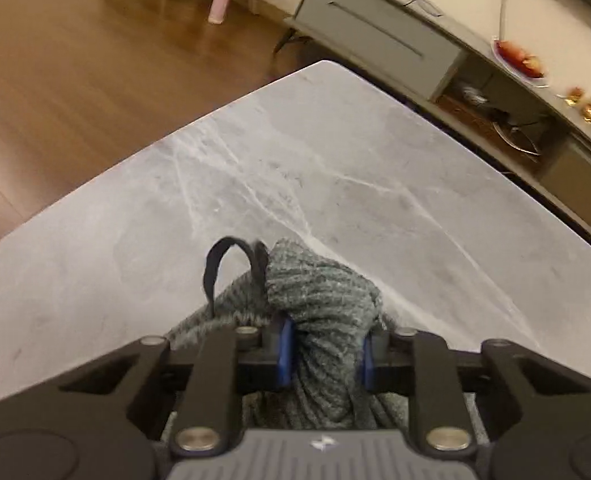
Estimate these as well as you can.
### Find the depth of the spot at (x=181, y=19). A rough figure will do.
60in

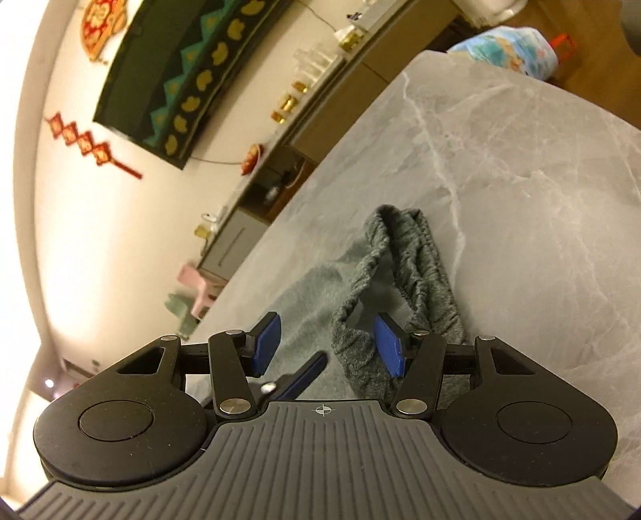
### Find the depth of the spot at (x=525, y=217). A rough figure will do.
6in

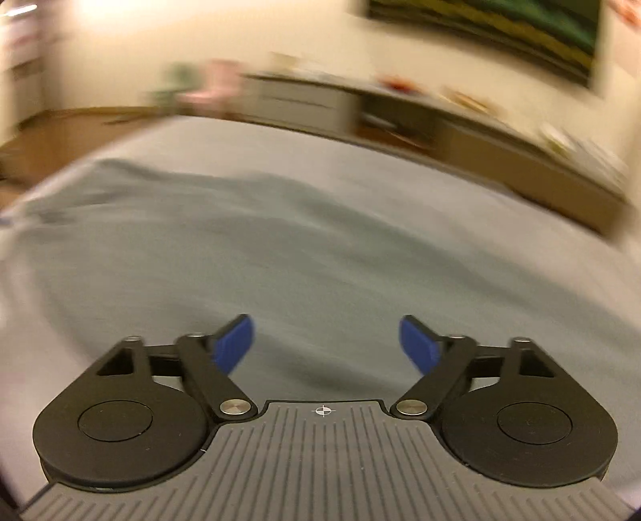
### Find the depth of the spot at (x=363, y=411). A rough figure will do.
2in

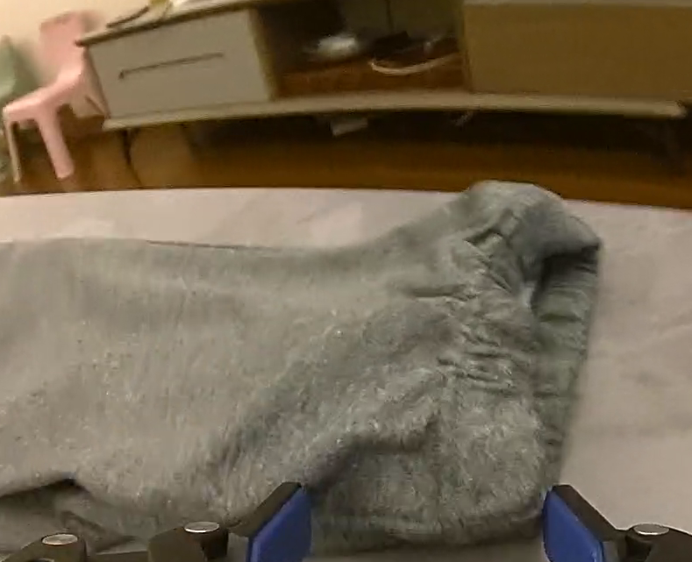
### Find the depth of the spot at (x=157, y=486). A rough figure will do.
6in

